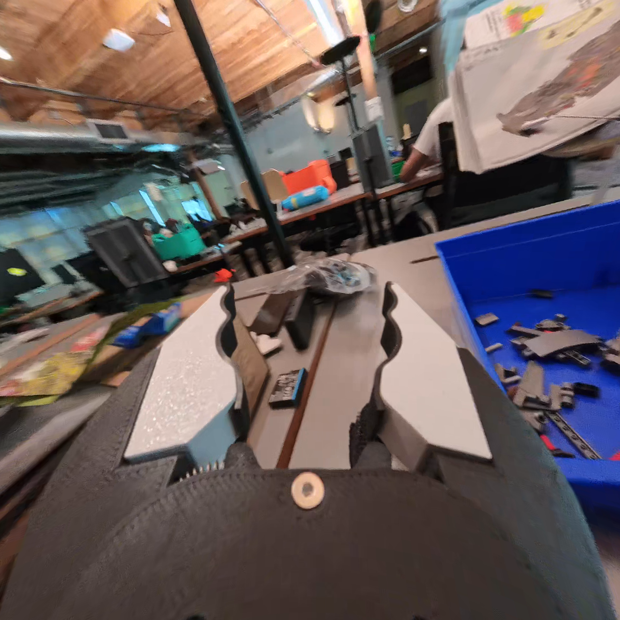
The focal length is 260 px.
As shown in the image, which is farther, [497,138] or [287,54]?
[287,54]

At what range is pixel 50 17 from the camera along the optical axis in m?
2.895

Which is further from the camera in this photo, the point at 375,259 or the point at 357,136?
the point at 357,136

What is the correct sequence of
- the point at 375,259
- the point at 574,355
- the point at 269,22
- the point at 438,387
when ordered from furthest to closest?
the point at 269,22 > the point at 375,259 > the point at 574,355 > the point at 438,387

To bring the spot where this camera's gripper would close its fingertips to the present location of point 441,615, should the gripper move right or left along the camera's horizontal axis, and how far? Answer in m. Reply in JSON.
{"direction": "right", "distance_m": 0.018}

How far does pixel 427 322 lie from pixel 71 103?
6.714 metres

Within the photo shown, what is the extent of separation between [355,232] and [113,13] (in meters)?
3.616

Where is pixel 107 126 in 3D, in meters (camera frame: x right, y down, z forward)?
(-3.356, -3.035, 4.308)

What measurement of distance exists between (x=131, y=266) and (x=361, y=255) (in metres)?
1.118

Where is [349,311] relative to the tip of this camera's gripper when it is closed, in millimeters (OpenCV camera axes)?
(75, 18, 337)

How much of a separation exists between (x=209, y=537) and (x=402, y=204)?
3073 mm

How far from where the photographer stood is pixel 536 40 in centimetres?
37.0

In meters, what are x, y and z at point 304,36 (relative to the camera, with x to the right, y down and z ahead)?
(-0.085, -4.646, 4.426)

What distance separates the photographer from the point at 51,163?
178.63 inches

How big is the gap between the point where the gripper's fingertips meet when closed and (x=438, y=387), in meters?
0.093

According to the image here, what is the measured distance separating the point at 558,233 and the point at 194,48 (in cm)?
94.8

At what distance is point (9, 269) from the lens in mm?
4418

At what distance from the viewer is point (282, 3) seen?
367.8 cm

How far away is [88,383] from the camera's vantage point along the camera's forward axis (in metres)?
0.194

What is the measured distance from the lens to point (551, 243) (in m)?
0.329

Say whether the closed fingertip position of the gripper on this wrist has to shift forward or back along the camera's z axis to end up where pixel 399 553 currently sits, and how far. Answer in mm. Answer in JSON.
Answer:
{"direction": "back", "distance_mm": 110}

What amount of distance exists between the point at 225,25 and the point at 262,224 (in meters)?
3.697

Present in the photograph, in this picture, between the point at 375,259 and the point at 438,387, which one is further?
the point at 375,259

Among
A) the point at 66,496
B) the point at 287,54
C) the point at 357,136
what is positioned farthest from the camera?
the point at 287,54

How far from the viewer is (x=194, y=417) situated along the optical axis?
0.066 m

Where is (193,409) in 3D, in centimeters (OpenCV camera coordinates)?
(-3.1, 2.6, 6.8)

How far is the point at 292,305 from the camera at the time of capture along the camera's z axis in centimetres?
43.5
